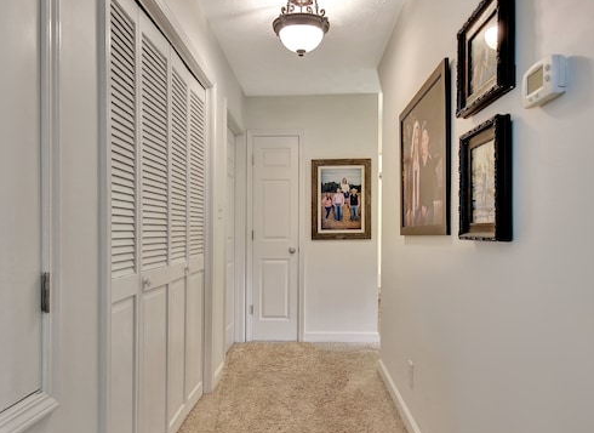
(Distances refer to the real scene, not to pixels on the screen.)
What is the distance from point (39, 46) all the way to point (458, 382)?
177 cm

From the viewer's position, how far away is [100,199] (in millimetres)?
1398

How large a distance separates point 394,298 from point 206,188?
5.00 feet

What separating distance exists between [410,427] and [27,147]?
2.30 metres

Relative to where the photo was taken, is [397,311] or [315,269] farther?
[315,269]

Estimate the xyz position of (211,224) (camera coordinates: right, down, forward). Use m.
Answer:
(-0.60, 0.06, 2.97)

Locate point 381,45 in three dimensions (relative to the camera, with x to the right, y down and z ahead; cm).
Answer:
(63, -129, 338)

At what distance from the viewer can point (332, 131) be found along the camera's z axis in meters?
4.57

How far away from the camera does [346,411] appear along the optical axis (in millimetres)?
2714

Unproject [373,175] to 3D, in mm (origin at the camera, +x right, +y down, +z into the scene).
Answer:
(790, -422, 4562)

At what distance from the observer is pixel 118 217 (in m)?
1.60

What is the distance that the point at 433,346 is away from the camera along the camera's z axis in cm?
206

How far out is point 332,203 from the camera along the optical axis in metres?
4.54

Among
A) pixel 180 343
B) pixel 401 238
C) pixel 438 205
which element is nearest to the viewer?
pixel 438 205

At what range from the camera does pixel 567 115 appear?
3.32 ft

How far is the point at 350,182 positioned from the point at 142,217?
2.99m

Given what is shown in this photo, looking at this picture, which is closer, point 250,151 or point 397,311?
point 397,311

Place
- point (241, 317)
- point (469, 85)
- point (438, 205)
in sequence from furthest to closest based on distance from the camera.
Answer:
point (241, 317) → point (438, 205) → point (469, 85)

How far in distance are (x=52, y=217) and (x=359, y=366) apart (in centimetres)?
309

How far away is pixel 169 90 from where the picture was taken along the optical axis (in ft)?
7.27

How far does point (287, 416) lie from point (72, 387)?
1692 millimetres

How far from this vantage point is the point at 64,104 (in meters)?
1.19

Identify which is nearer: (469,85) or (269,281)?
(469,85)
